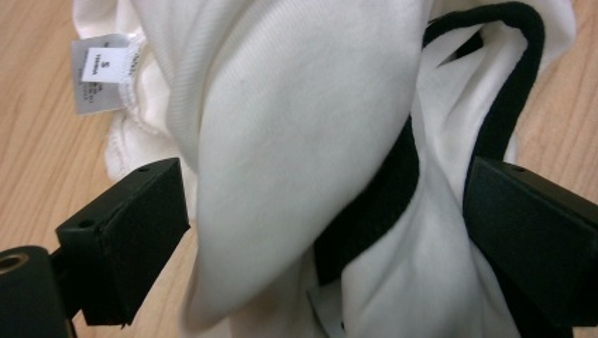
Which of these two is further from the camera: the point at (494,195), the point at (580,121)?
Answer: The point at (580,121).
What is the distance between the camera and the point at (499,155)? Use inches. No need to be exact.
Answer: 4 inches.
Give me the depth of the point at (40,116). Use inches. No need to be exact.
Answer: 6 inches.
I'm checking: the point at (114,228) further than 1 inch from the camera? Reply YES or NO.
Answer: YES.
